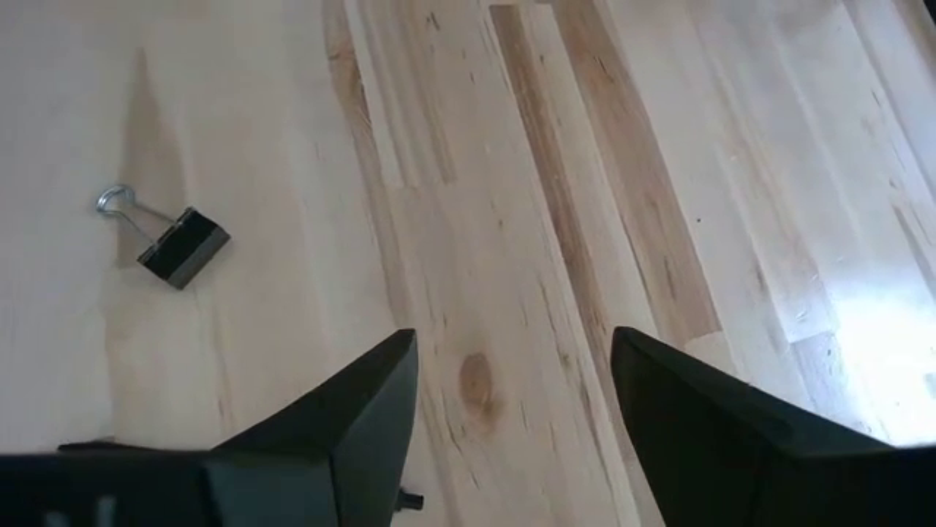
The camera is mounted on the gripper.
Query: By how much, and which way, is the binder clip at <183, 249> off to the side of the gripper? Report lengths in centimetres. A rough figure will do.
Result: 14 cm left
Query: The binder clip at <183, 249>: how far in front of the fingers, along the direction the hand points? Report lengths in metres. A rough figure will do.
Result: about 0.10 m
